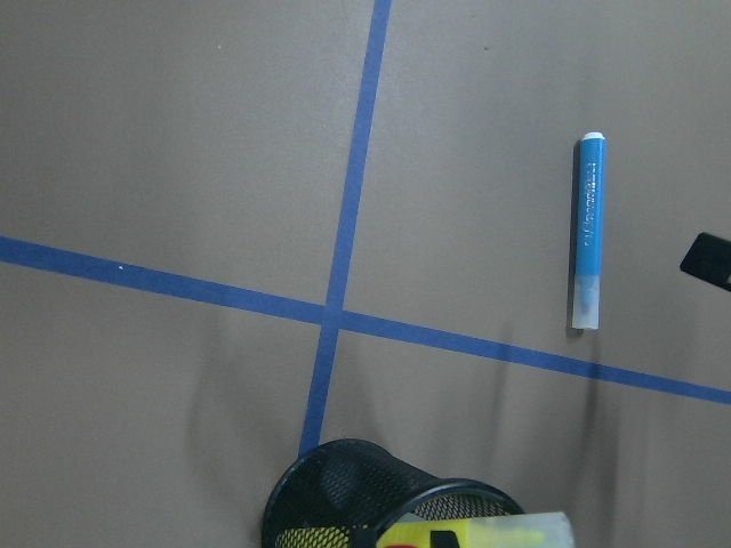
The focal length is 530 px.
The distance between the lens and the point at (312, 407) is 0.266 meters.
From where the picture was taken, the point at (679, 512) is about 0.378 meters away.
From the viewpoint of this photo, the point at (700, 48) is 0.433 meters away.
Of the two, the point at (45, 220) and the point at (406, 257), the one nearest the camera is the point at (45, 220).
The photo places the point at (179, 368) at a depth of 0.241 meters.
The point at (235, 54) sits 0.264 meters from the camera.
